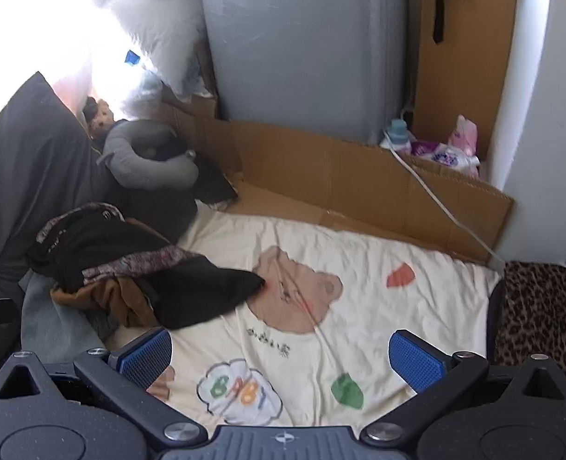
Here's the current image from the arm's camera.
i need the depth for point (31, 136)
(in cm) Answer in JSON.
Answer:
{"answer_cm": 67}
How much further away from here is point (74, 114) than the grey-blue garment near (49, 320)? (in cm) Answer in JSON.
Answer:
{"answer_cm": 18}
What's the z-distance of the cream cartoon-print sheet near (405, 316) from the camera? (in cm) Answer in JSON.
Answer:
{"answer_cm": 66}
i need the depth for point (459, 337)
(in cm) Answer in JSON.
Answer:
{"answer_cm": 61}
I need the actual distance from the grey-blue garment near (49, 320) to the cream cartoon-print sheet near (405, 316), not the on-screen one. (in cm) Answer in JSON.
Answer:
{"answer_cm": 78}
Which one's nearer, point (288, 387) or point (226, 183)? Answer in JSON.
Answer:
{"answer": "point (288, 387)"}
Is it the case that point (374, 297) lies farther from the camera than point (124, 179)? Answer in JSON.
Answer:
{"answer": false}
Taking depth into account, what's the distance between point (226, 183) and point (31, 136)? (in cm) Answer in JSON.
Answer:
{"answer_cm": 58}
